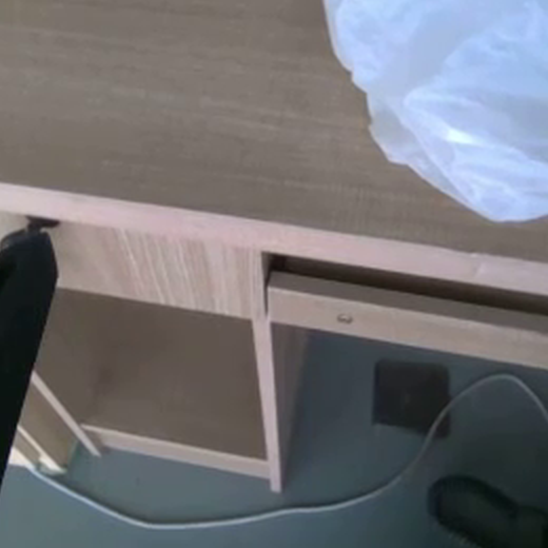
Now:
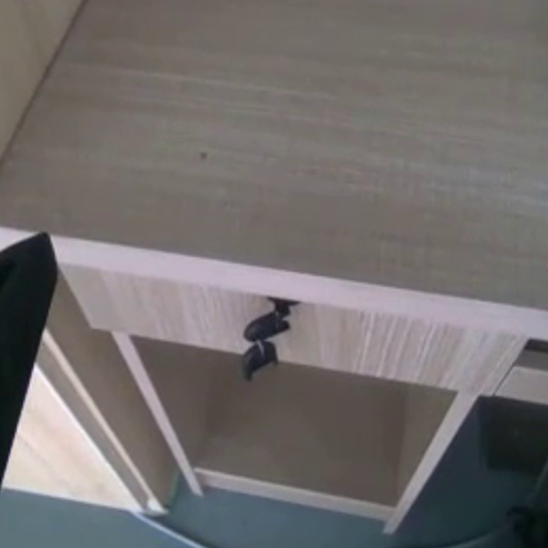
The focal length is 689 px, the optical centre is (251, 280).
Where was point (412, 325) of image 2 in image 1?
[160, 244]
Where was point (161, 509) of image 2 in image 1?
[58, 467]
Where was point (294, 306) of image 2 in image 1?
[55, 226]
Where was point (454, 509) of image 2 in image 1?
[339, 467]
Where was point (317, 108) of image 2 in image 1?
[78, 47]
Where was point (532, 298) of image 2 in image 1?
[226, 205]
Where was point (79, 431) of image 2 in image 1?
out of view
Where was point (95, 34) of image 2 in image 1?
out of view
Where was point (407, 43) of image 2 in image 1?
out of view
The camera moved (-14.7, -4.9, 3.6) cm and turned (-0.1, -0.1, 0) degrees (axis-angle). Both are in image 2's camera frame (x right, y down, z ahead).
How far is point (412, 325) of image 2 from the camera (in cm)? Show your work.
Match in image 1: (160, 244)
Lens distortion: small
Without the rotation = (160, 244) rotated by (0.1, 0.1, 0) degrees = (161, 243)
Disparity in x = 161 - 412 = -251 px
Pixels from centre = 161 - 251 = -90 px
Depth = (focal length × move right - pixels from centre × move ahead) / disparity = (689 × (-14.7) - (-90) × 3.6) / (-251) = (-10128.3 - (-324)) / (-251) = -9804.3 / (-251) = 39.1 cm
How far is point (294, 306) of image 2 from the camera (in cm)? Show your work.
Match in image 1: (55, 226)
Lens distortion: small
Without the rotation = (55, 226) rotated by (0.1, 0.1, 0) degrees = (56, 225)
Disparity in x = 56 - 294 = -238 px
Pixels from centre = 56 - 251 = -195 px
Depth = (focal length × move right - pixels from centre × move ahead) / disparity = (689 × (-14.7) - (-195) × 3.6) / (-238) = (-10128.3 - (-702)) / (-238) = -9426.3 / (-238) = 39.6 cm
